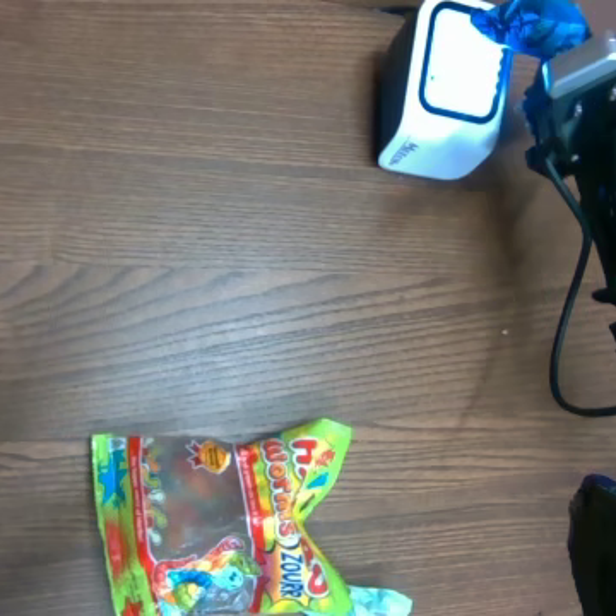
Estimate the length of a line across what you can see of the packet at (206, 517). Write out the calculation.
Real size ≈ 14.1 cm
Edges: (98, 519), (307, 517)
Size in the image = √((307 − 98)² + (519 − 517)²) = 209 px
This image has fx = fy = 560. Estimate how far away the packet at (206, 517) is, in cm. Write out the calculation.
Distance = focal length × real size ÷ size in the image = 560 × 14.1 ÷ 209 = 37.8 cm
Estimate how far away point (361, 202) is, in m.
0.48
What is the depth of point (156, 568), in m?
0.35
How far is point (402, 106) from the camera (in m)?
0.44
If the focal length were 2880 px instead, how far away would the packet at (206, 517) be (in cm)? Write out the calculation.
Distance = focal length × real size ÷ size in the image = 2880 × 14.1 ÷ 209 = 194.3 cm
